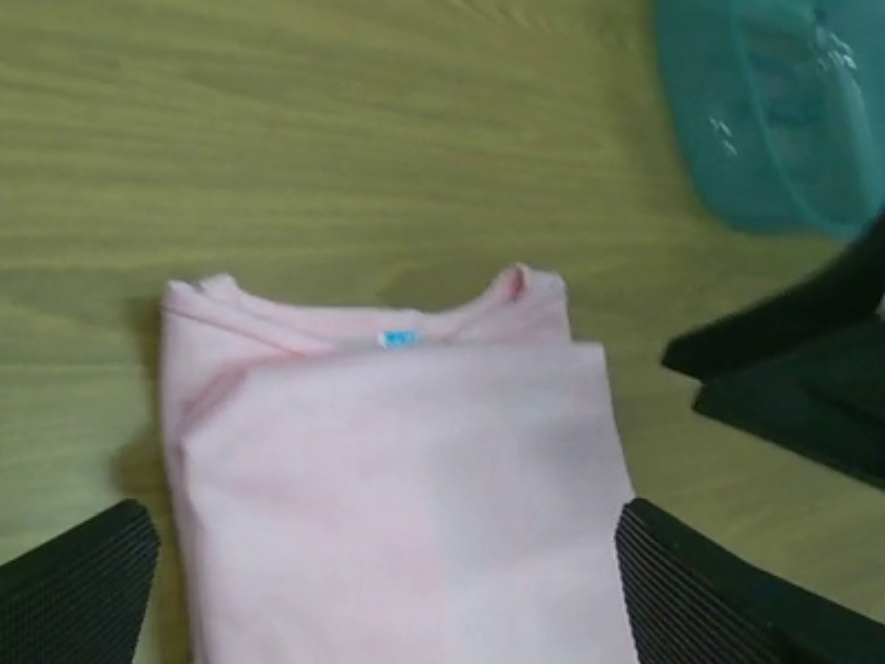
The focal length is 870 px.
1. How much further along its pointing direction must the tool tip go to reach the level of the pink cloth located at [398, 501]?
About 0.116 m
